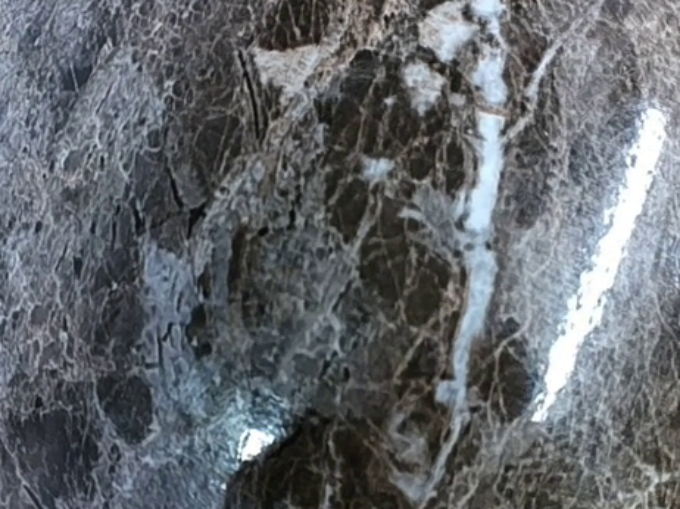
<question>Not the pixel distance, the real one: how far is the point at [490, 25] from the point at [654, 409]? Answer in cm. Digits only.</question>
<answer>8.6</answer>
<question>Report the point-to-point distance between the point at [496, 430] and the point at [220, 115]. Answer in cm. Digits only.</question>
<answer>8.7</answer>
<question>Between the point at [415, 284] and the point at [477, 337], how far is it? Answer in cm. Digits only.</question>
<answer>1.6</answer>
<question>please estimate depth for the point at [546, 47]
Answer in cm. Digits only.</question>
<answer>9.4</answer>
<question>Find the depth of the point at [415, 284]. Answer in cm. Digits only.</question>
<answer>9.7</answer>
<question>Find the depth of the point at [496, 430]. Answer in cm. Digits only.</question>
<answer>9.3</answer>
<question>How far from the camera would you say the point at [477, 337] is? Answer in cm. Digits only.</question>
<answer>9.4</answer>
